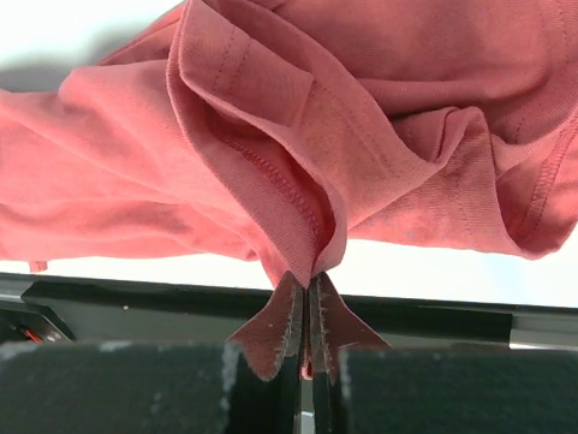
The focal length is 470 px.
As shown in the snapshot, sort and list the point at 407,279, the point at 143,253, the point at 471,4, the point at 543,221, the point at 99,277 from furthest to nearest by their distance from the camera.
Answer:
1. the point at 99,277
2. the point at 143,253
3. the point at 407,279
4. the point at 543,221
5. the point at 471,4

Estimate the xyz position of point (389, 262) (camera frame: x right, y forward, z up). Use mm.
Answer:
(52, 239, -23)

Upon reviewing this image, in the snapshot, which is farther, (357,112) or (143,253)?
(143,253)

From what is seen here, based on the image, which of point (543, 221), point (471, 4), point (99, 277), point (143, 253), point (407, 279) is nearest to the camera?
point (471, 4)

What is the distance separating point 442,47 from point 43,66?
20.9 centimetres

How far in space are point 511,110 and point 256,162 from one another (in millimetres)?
85

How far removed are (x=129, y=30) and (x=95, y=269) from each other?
0.822 feet

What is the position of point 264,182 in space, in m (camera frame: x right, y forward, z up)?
(-0.007, 0.147, 0.011)

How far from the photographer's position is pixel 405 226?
0.194m

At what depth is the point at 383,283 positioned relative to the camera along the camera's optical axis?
0.828 ft

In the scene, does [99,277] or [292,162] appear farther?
[99,277]

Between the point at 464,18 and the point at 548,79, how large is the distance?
3.2 centimetres

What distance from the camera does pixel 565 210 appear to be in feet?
0.567

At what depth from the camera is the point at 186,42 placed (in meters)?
0.143

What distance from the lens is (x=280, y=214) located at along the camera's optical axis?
0.462 feet

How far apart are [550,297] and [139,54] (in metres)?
0.215

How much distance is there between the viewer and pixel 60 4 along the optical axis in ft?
0.715

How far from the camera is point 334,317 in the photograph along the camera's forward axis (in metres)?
0.101

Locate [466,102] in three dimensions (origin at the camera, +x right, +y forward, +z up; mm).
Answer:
(61, 157, 39)

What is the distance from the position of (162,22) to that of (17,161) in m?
0.130

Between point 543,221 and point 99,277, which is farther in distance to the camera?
point 99,277

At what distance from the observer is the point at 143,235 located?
27.1 cm

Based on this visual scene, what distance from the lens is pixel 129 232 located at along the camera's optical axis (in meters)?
0.273
